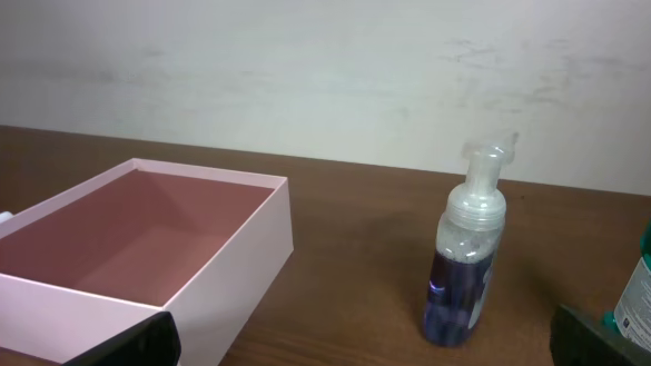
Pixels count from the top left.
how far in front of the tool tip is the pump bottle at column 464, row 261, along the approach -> 0.144 meters.
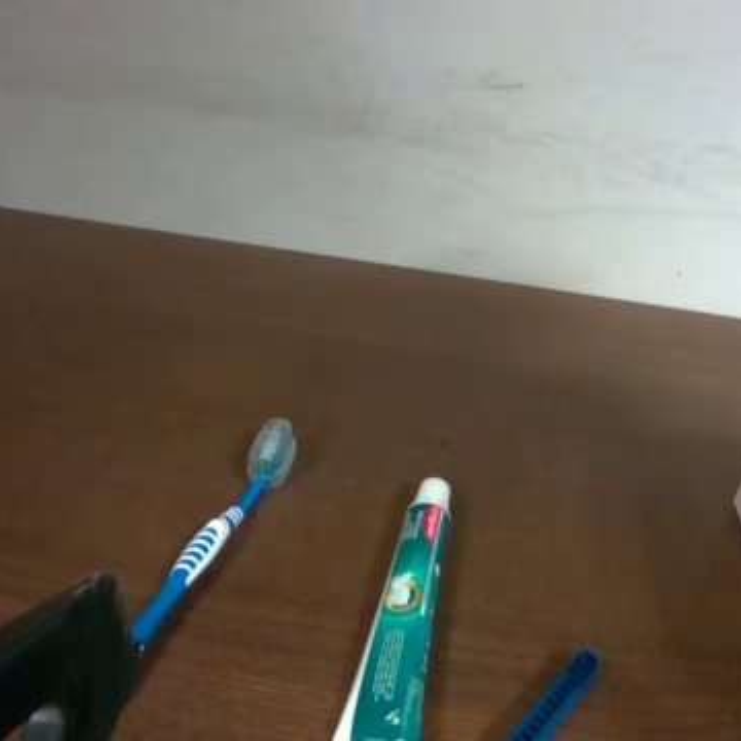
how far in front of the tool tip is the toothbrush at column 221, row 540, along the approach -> 0.168 meters.
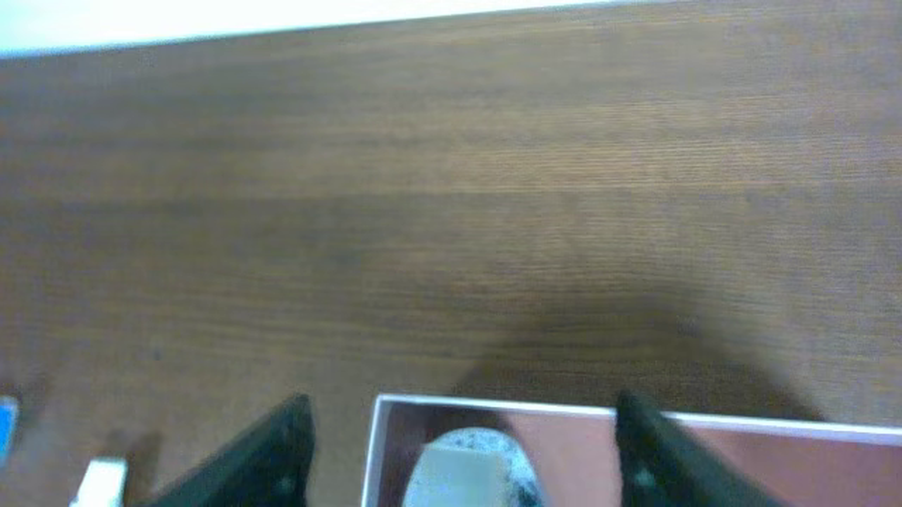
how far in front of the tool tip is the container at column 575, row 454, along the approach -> 0.086 meters.
